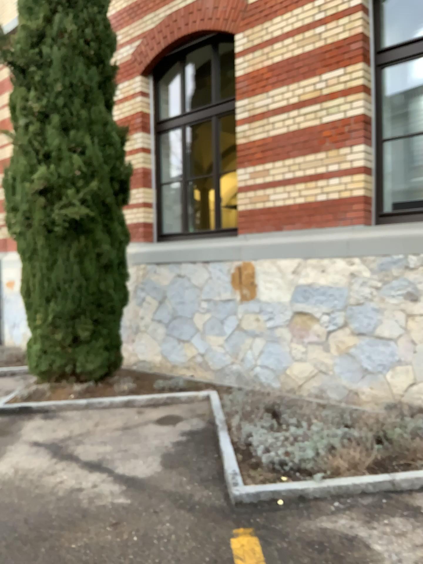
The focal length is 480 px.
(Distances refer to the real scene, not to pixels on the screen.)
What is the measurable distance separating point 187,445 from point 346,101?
3.54 m

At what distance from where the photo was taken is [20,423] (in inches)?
185

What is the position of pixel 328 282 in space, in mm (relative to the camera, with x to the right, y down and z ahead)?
(1169, 61, 4750)

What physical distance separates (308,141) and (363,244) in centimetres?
127

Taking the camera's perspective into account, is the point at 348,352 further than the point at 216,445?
Yes

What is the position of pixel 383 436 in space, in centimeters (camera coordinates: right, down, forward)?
(121, 113, 336)

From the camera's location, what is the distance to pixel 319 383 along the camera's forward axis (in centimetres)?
483

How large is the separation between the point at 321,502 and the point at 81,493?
153cm

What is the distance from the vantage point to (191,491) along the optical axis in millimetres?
3076

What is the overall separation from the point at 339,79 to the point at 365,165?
937mm

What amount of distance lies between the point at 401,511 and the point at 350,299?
7.31 feet

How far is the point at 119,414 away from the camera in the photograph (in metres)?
4.82

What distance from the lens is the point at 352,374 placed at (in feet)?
15.1

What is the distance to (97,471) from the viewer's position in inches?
136

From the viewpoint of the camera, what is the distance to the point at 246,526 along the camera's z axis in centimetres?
262

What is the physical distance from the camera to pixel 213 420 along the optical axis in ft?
14.4

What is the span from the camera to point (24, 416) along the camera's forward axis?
4.92m

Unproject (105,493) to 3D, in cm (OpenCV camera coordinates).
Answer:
(-68, 142, 311)

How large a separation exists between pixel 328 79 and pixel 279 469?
374cm
